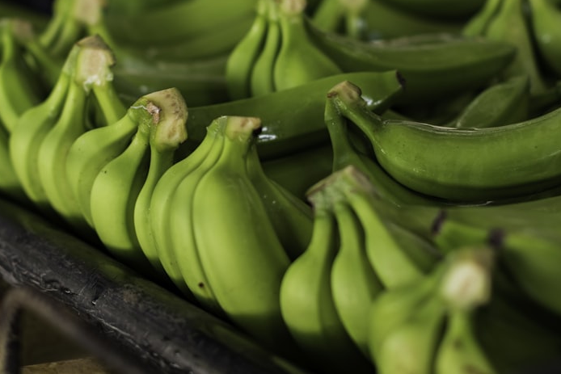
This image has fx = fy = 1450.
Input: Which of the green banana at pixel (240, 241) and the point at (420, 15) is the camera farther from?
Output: The point at (420, 15).
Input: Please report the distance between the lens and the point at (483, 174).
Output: It's 70 cm away.
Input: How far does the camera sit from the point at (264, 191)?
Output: The camera is 70 cm from the point at (264, 191).
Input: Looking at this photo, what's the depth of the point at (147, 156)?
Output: Roughly 74 cm.
